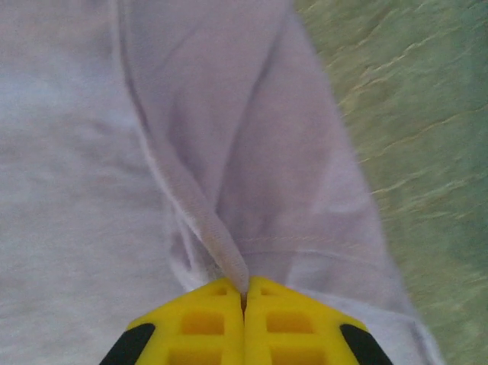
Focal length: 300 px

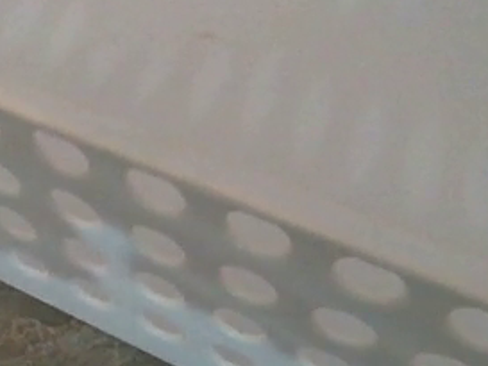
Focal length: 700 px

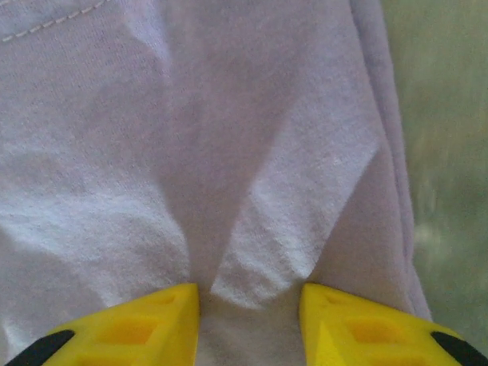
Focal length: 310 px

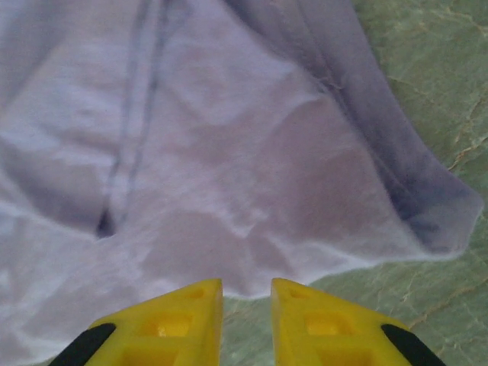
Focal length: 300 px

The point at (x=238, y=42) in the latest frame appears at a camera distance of 11.7 centimetres.
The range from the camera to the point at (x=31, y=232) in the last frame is 19.8 centimetres.
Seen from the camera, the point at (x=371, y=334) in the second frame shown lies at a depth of 9.8 centimetres.
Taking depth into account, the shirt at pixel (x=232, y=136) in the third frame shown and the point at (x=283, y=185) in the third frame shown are 1.8 centimetres apart.
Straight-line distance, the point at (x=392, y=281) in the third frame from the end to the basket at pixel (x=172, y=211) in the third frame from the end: 2.9 centimetres.
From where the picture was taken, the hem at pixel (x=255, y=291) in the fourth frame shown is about 15.7 centimetres away.
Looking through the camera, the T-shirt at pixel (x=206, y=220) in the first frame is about 11.1 centimetres away.
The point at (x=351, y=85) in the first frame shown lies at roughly 12.2 centimetres from the camera.
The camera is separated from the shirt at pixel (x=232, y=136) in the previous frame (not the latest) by 7.9 centimetres.
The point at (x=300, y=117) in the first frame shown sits 12.2 centimetres from the camera.
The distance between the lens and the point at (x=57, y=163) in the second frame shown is 9.5 centimetres.
